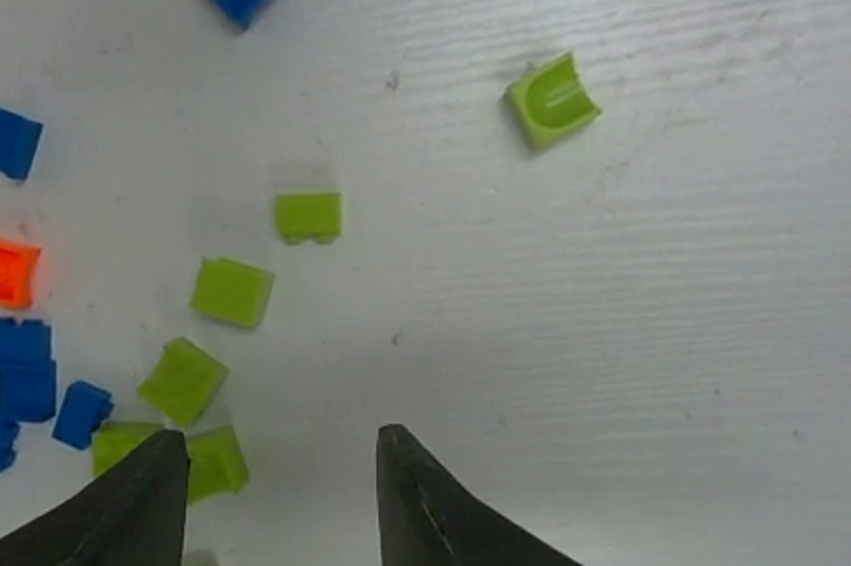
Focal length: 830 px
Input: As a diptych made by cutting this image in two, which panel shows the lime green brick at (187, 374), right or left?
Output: left
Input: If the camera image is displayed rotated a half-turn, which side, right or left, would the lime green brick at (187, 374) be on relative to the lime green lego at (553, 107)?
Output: right
